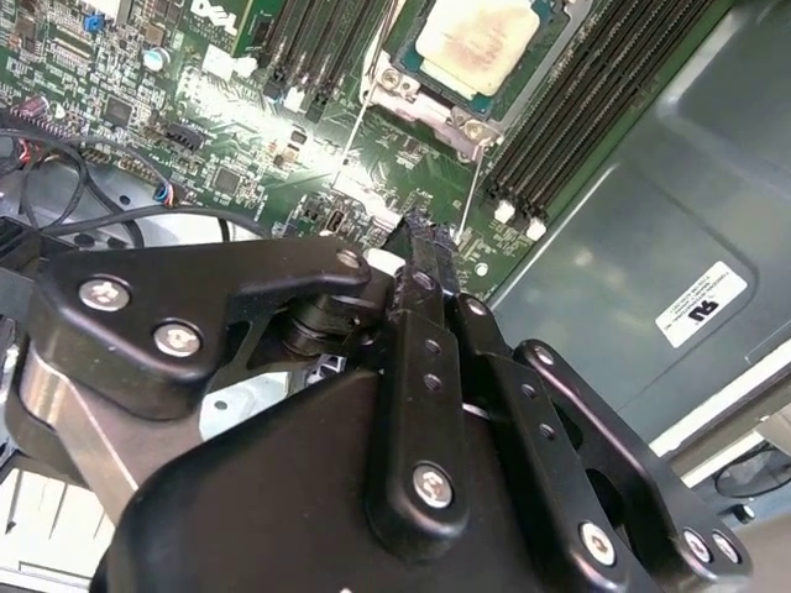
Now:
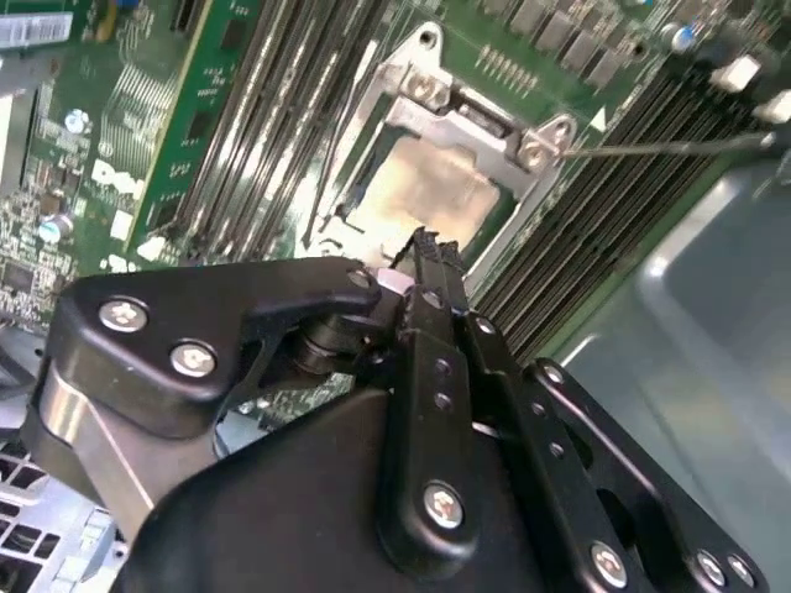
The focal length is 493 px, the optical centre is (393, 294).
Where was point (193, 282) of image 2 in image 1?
on the gripper
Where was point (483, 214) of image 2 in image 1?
[525, 42]
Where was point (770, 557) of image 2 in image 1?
[763, 248]
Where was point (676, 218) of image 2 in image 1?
[689, 51]
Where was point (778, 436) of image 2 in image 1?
[772, 171]
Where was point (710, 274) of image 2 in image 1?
[718, 88]
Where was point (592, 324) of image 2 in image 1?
[614, 157]
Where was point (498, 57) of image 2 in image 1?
out of view
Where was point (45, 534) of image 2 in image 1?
hidden
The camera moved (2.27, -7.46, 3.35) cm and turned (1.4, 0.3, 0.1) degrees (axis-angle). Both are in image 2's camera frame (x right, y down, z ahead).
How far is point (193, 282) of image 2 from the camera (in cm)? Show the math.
Match in image 1: it moves with the camera, so can't triangulate
Estimated depth ≈ 8.4 cm
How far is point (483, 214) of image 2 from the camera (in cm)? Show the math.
Match in image 1: (525, 42)
Lens distortion: small
Corrected for the turn = (525, 42) rotated by (-1.4, -0.3, -0.1) degrees = (520, 57)
Parallax in y = 57 - 214 = -157 px
Pixels from centre = 57 - 294 = -237 px
Depth = (focal length · move down - pixels from centre · move ahead) / parallax = (493 · (-7.46) - (-237) · 3.35) / (-157) = (-3677.78 - (-793.95)) / (-157) = -2883.83 / (-157) = 18.4 cm
